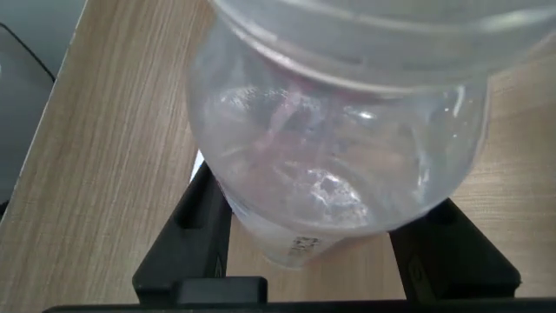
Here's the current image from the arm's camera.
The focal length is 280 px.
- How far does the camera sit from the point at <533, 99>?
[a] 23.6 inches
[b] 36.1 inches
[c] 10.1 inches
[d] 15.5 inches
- d
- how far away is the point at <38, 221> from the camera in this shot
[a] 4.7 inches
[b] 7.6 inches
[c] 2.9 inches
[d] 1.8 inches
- b
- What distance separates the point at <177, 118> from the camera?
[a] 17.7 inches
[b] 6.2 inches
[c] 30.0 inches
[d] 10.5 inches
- d
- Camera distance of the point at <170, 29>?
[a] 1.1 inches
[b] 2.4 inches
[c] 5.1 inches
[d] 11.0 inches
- d
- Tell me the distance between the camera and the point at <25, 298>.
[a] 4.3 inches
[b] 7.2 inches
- b
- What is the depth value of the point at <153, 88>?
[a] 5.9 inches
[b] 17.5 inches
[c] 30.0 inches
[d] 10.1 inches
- d
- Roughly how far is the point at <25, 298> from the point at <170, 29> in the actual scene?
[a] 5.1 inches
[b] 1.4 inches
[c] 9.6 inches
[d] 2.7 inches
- c
